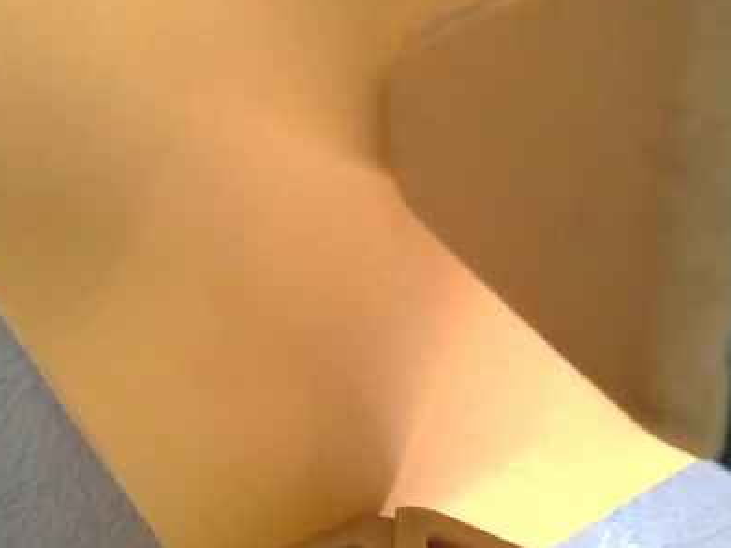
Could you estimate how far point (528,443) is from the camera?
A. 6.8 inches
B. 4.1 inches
B
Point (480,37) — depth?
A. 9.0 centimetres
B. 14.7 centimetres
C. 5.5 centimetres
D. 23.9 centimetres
C
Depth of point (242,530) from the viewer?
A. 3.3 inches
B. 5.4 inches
A
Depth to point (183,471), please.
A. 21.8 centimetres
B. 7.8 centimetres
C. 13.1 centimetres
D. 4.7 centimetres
B
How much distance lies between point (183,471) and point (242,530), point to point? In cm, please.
1.2 centimetres
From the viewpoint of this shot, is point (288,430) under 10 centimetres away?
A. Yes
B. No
A
